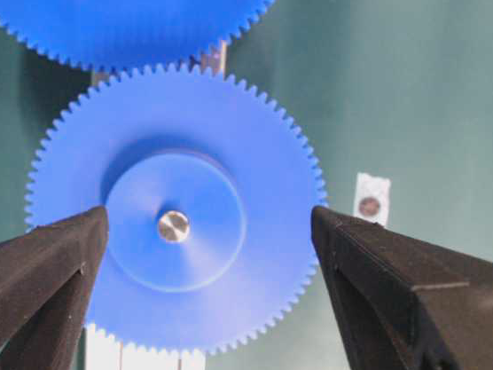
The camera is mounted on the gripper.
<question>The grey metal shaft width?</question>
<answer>I'd put it at 0.4 in.</answer>
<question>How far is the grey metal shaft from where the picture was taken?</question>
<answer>The depth is 7.5 in.</answer>
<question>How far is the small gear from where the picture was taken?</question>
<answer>Approximately 7.5 in.</answer>
